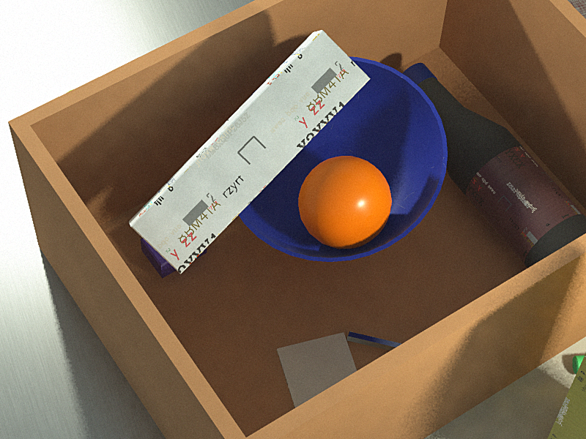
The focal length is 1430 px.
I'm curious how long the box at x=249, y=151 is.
I'd put the box at x=249, y=151 at 0.189 m.
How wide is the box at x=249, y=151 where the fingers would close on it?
It measures about 0.051 m.
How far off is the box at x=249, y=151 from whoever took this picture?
Roughly 0.991 m from the viewpoint.
